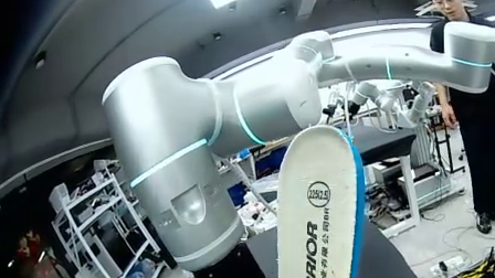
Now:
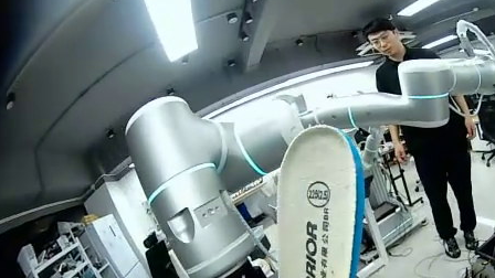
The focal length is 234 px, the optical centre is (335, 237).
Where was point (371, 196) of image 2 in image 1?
[412, 156]
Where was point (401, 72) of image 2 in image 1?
[447, 32]
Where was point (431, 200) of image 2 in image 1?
[472, 172]
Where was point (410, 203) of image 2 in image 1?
[451, 170]
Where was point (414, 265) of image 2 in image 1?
[444, 232]
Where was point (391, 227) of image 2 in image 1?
[428, 190]
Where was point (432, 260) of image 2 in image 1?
[462, 231]
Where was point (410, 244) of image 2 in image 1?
[444, 210]
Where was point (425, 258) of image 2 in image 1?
[456, 228]
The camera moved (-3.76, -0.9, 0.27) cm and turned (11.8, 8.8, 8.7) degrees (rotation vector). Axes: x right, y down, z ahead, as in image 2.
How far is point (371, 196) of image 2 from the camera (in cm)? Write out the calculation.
In image 1: (412, 156)
Lens distortion: too large to triangulate
Depth by eye ≈ 211.5 cm
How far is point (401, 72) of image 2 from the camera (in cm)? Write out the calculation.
In image 1: (447, 32)
Lens distortion: too large to triangulate
Depth by eye ≈ 44.5 cm
